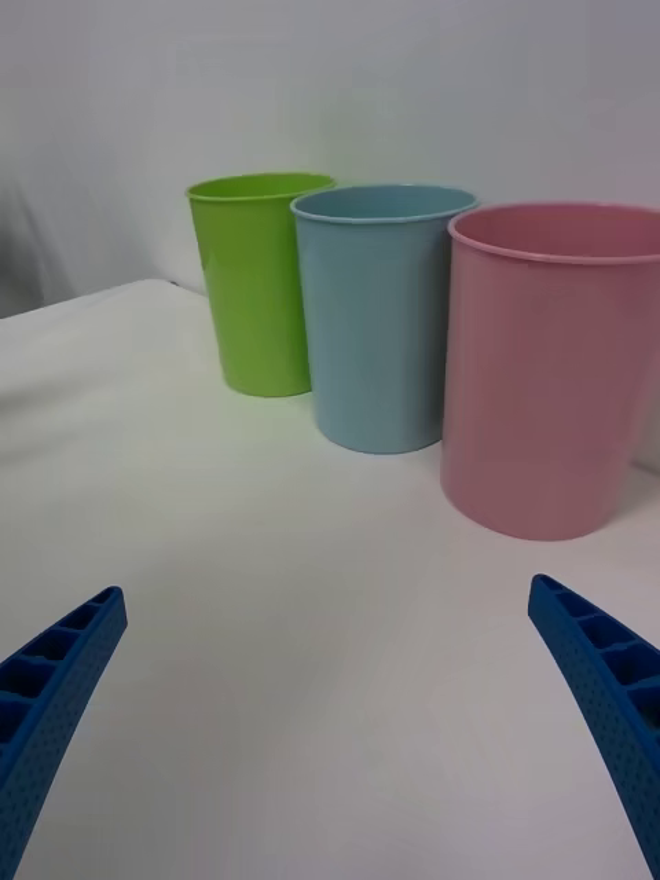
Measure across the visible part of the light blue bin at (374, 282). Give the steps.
True span: about 26.4 cm
Edges: (383, 184), (383, 453)
Span in the image = 453 - 184 = 269 px
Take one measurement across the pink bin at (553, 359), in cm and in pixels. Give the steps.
True span: about 26.0 cm
Edges: (546, 539), (557, 204)
Span in the image = sqrt((557 - 546)^2 + (539 - 204)^2) = 335 px
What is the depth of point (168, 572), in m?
0.418
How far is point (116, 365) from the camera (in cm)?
73.9
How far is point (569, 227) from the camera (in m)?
0.415
